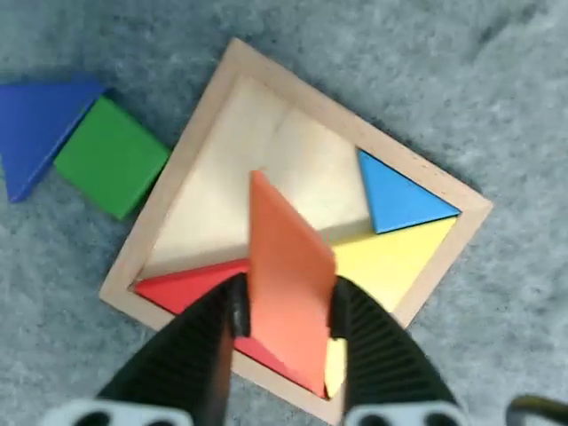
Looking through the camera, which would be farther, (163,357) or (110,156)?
(110,156)

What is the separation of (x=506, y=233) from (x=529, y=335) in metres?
0.048

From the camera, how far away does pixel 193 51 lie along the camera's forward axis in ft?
0.524

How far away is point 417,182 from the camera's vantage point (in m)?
0.159

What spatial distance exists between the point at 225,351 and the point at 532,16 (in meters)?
0.163

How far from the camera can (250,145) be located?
16.4cm

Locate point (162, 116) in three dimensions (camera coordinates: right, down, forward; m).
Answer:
(-0.054, -0.040, 0.165)

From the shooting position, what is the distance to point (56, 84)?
15.7 centimetres

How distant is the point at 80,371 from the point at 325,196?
5.55 inches

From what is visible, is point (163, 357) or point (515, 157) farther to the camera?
point (515, 157)

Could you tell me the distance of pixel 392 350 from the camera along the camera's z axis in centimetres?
9.2

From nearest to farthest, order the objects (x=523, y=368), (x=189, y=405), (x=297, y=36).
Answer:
(x=189, y=405) < (x=297, y=36) < (x=523, y=368)

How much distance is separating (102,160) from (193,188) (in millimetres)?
37

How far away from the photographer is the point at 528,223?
169 millimetres

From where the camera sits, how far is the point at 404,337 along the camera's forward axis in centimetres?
9.6

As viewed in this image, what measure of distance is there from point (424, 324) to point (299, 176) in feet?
0.286

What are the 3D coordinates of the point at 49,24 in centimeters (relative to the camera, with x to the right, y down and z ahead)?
(-9.8, -7.5, 15.9)

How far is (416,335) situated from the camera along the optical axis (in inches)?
7.12

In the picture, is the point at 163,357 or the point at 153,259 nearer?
the point at 163,357

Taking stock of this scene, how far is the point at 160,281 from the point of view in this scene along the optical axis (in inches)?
6.77

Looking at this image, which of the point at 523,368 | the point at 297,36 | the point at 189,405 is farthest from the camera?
the point at 523,368

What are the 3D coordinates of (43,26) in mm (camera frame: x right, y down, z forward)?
(-100, -75, 160)

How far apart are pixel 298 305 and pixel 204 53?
0.106 m
